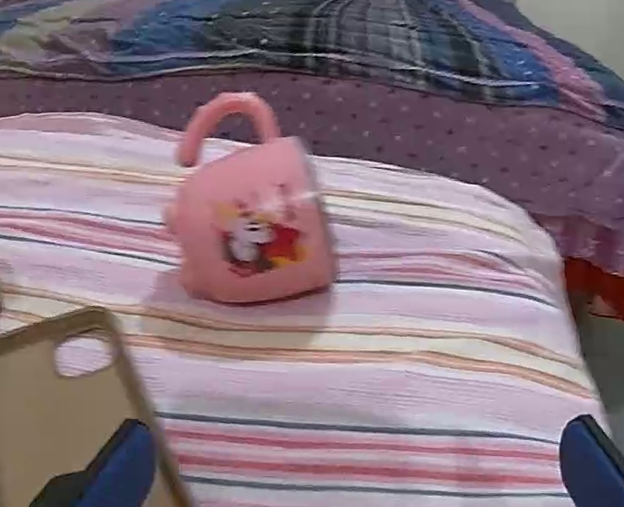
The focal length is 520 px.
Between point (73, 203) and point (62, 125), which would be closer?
point (73, 203)

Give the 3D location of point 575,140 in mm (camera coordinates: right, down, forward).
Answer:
(414, -183, 732)

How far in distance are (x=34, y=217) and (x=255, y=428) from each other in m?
0.21

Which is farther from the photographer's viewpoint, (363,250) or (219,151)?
(219,151)

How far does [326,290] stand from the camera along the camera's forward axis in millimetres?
271

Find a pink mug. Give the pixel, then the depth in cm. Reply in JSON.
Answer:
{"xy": [253, 233], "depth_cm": 22.7}

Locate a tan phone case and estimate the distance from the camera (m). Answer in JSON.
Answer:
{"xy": [76, 435], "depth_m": 0.185}

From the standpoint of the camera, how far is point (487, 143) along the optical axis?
76.6cm

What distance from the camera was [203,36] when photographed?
819mm

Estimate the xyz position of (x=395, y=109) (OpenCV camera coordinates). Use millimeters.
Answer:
(126, -221, 768)

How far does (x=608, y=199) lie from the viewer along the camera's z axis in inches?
29.65

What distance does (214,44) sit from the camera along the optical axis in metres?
0.80

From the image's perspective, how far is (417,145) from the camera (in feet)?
2.59

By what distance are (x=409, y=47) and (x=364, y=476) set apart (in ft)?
2.49

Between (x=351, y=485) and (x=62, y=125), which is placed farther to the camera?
(x=62, y=125)

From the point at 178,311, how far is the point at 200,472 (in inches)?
3.74

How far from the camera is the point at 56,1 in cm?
112.6

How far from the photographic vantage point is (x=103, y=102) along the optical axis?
82.5 centimetres

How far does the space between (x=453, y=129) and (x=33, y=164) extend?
610 millimetres
